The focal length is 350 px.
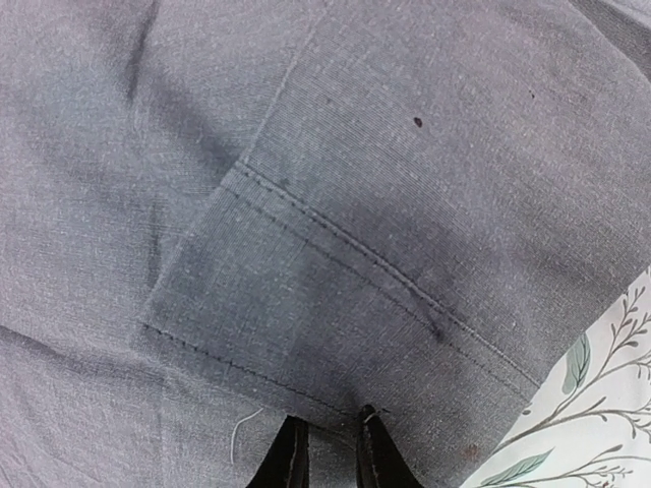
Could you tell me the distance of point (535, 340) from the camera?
0.318ft

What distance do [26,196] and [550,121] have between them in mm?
197

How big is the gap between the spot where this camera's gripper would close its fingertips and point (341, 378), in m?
0.01

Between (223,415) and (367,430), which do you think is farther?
(223,415)

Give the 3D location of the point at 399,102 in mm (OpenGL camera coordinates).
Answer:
(21, 42, -96)

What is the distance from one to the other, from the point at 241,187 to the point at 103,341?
7.4 cm

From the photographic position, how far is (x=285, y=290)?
0.321ft

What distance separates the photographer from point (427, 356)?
0.10 meters

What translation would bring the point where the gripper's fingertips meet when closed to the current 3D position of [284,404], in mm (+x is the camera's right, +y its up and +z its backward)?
(-15, 2, -5)

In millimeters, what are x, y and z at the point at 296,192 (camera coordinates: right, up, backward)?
(-9, 14, -97)

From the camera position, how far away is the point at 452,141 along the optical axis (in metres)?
0.10

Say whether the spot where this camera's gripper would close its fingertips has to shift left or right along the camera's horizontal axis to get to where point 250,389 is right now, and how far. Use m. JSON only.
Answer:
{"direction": "left", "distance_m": 0.025}

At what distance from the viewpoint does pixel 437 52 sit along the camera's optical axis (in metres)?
0.10

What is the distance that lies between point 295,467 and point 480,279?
2.85 inches

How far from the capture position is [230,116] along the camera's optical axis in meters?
0.10

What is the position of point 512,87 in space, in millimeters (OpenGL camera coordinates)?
(61, 51, -95)

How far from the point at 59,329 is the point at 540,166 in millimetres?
179

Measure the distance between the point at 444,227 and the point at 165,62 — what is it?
108 mm

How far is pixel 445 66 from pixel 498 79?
0.02 m

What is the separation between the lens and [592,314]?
0.315 feet

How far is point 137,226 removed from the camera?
0.10 m

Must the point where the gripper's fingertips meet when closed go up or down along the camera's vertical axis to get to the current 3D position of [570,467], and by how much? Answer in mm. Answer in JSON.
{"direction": "down", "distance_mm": 37}

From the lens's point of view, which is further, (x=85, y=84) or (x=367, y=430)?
(x=85, y=84)

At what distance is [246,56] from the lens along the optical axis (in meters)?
0.10
